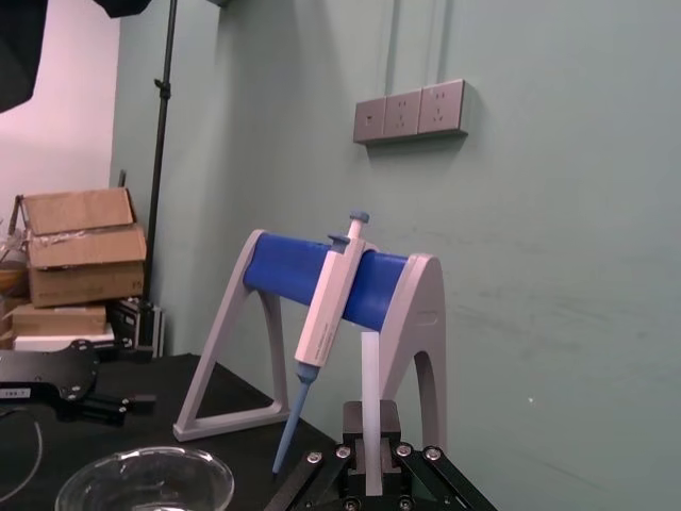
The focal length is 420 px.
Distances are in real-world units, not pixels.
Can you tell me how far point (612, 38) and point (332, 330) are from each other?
596 mm

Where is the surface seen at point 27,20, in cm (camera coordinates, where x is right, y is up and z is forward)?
(-83.2, 63.3, 109.2)

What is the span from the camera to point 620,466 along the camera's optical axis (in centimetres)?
56.7

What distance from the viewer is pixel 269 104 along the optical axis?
1.234 m

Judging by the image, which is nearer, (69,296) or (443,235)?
(443,235)

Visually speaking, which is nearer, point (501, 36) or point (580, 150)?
point (580, 150)

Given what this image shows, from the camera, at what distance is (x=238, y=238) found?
133.6 centimetres

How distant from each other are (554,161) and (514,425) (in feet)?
1.398

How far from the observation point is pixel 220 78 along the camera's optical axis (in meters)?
1.468

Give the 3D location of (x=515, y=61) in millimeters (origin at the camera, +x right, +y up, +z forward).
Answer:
(288, 339, 701)

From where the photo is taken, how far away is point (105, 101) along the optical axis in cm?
243.0

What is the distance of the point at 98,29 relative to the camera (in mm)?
2353

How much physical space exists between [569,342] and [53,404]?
64.7 cm

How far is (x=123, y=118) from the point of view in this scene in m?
2.324

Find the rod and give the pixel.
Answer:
(371, 399)

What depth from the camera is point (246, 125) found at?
1.327 meters

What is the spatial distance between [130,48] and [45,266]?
1383 millimetres
